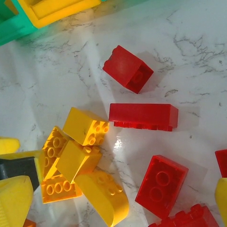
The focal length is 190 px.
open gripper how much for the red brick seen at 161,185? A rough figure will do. It measures about 3 cm.
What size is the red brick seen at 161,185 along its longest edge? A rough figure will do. About 5 cm, I think.
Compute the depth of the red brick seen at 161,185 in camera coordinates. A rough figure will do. That's 17 cm.
